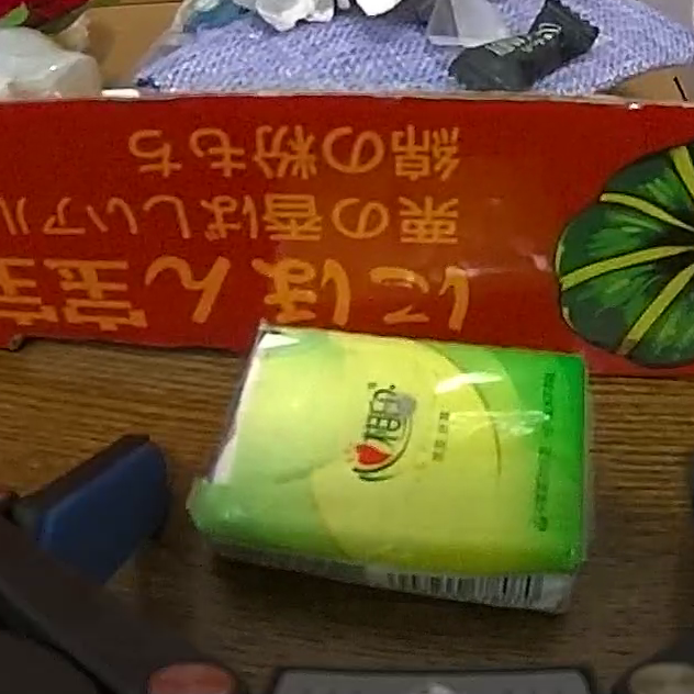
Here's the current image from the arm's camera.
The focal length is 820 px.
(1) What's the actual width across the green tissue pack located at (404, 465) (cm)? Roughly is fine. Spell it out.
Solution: Six centimetres.
